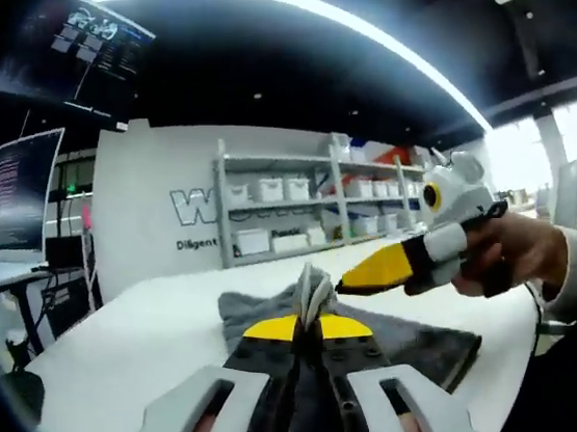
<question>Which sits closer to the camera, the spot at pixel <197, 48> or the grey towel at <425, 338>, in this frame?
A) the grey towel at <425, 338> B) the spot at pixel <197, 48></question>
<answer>A) the grey towel at <425, 338></answer>
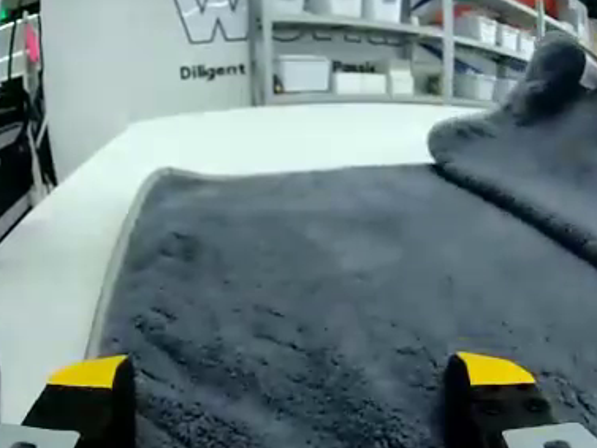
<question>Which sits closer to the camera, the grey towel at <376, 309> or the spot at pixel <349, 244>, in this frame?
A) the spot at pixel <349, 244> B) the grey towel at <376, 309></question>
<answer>B) the grey towel at <376, 309></answer>
